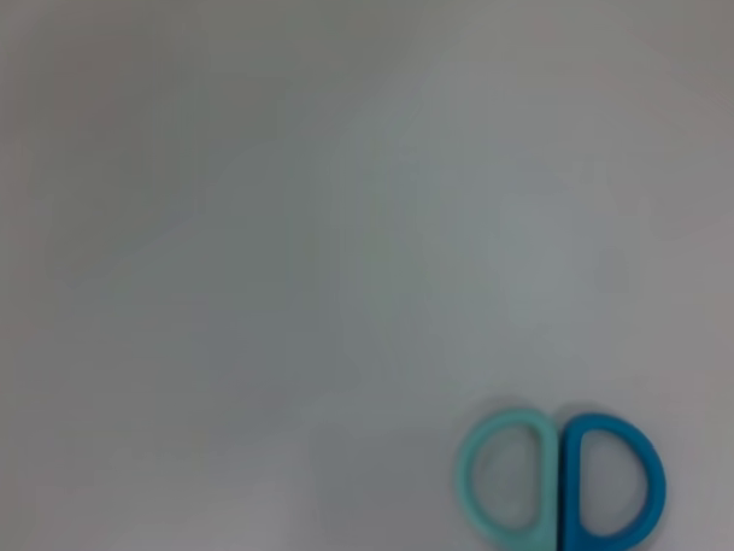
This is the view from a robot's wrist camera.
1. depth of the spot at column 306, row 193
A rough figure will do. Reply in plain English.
Its depth is about 220 mm.
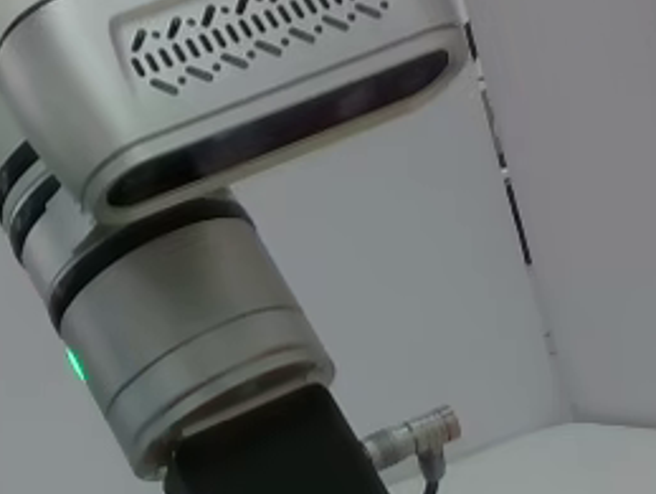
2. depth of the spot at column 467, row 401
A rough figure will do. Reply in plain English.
Its depth is about 1014 mm.
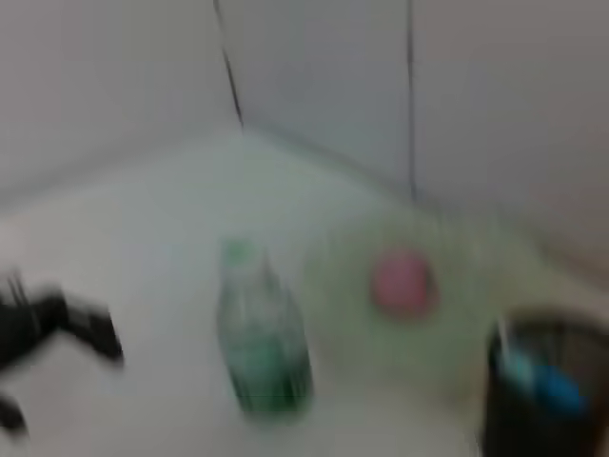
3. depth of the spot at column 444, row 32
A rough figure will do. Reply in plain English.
Its depth is about 539 mm.
